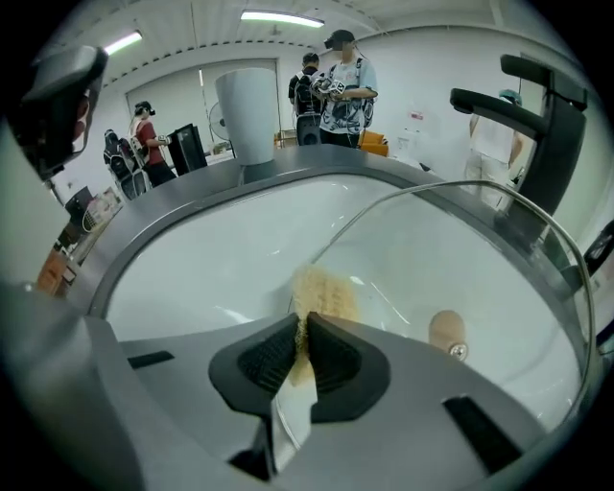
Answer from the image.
[request] Compute the norm of the vector from pixel (278, 132) to pixel (383, 147). Measure in metres.
[reply] 2.61 metres
[request] Okay, pixel (383, 147) versus pixel (278, 132): which one's closer to the camera?
[reply] Pixel (383, 147)
[request] What's the straight distance from pixel (376, 130) over to pixel (326, 129) in metres?
[reply] 1.93 metres
